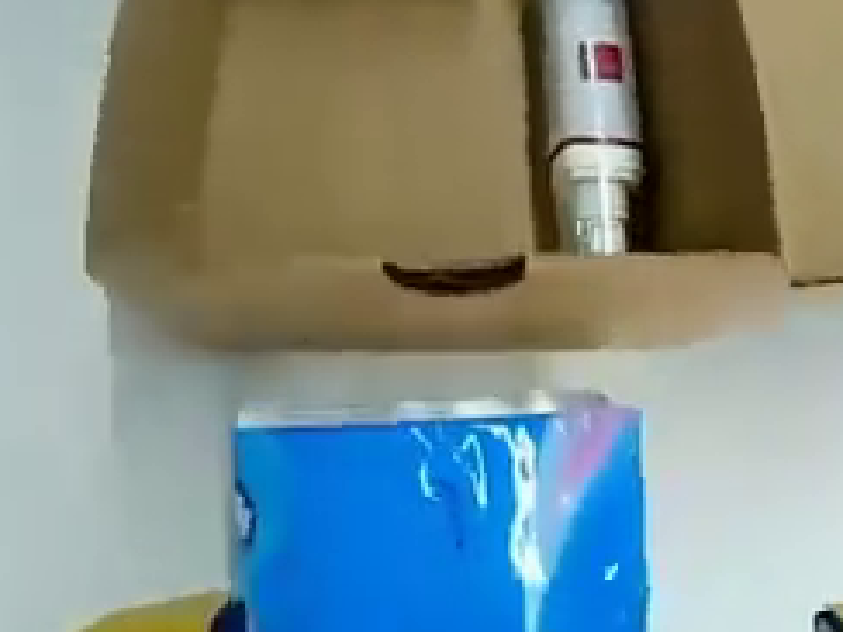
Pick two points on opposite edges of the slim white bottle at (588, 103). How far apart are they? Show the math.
Real span ~ 2.9 cm
Edge pixels: (548, 105), (637, 101)
Span in the image = sqrt((637 - 548)**2 + (105 - 101)**2) = 89 px
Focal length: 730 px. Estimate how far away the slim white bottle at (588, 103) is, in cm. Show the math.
Depth = focal length * real span / span in the image = 730 * 2.9 / 89 = 23.8 cm
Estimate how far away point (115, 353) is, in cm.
20.6
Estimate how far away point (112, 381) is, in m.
0.20
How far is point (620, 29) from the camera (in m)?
0.23
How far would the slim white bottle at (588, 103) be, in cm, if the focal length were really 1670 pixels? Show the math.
Depth = focal length * real span / span in the image = 1670 * 2.9 / 89 = 54.4 cm
